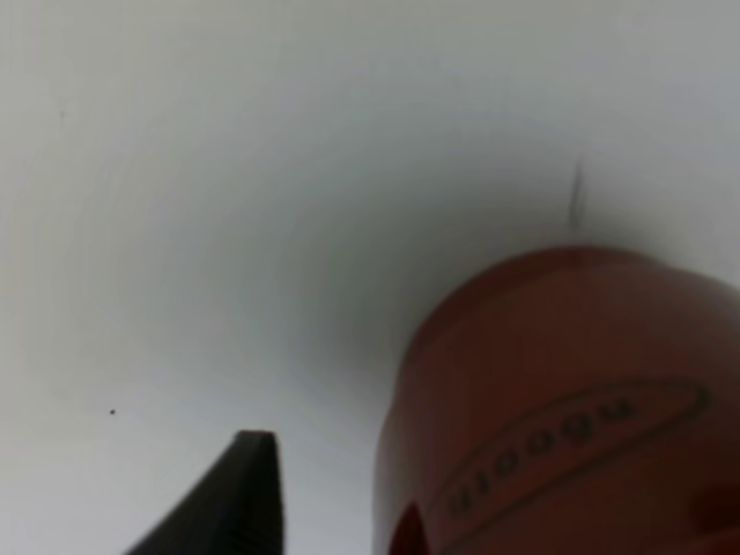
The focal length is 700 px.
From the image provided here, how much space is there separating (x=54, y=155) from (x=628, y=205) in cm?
10.3

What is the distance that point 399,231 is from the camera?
0.429ft

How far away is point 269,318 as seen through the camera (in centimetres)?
13.6

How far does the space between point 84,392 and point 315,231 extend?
5.7 centimetres

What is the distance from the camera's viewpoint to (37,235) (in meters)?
0.130

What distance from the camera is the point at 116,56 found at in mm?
120

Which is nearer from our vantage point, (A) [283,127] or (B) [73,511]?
(A) [283,127]

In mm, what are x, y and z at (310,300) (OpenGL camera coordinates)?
(-11, -5, -135)

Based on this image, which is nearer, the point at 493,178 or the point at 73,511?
the point at 493,178

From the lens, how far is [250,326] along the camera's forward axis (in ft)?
0.448

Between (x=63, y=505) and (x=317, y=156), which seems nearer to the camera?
(x=317, y=156)

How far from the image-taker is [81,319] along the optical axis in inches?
5.33

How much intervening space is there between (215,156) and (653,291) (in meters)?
0.076

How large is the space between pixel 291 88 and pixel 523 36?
0.040 metres

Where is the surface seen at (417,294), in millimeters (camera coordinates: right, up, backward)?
(9, -4, -135)

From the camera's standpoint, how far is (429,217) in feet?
0.427

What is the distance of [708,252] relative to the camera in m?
0.133

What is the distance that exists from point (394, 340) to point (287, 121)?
46mm

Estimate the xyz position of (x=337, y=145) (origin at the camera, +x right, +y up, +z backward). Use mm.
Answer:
(-6, 23, -125)

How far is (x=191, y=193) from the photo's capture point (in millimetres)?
128

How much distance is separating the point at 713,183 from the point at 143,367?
0.113 m
